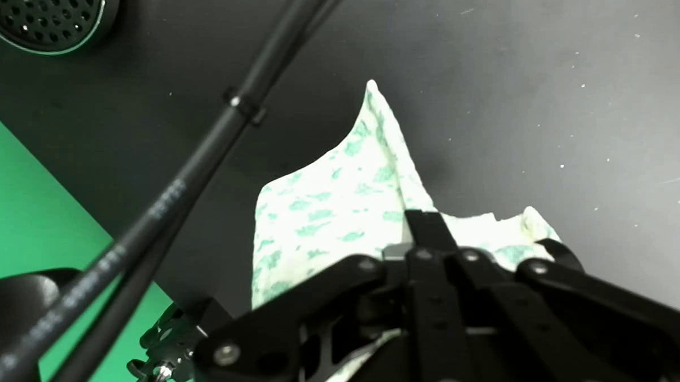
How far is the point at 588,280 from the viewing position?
0.373ft

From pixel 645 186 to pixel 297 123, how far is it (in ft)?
0.83

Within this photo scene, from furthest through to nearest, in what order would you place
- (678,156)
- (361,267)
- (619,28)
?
(678,156), (619,28), (361,267)

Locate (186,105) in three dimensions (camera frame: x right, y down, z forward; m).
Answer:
(-0.110, -0.061, 0.300)

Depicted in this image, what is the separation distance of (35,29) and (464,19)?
0.861 ft

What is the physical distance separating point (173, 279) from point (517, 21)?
340mm

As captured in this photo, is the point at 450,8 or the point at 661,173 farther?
the point at 661,173

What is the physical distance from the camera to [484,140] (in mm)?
289

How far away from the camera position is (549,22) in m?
0.25

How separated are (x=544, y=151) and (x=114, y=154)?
320 millimetres

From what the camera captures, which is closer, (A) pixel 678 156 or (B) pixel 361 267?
(B) pixel 361 267

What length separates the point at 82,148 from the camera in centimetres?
32.4

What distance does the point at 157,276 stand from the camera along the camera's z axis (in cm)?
37.6

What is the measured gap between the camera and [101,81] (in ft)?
0.98

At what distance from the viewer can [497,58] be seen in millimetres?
266

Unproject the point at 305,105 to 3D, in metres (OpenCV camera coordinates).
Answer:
(-0.024, -0.060, 0.291)

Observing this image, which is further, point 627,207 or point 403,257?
point 627,207

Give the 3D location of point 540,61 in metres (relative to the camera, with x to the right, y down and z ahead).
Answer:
(0.129, -0.084, 0.264)

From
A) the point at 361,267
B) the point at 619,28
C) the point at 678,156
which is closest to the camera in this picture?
the point at 361,267

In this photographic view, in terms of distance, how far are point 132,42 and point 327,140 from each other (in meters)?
0.15

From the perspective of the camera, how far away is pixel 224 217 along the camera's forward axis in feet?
1.11

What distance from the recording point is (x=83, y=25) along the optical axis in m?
0.25

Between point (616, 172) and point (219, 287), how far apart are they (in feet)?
1.08
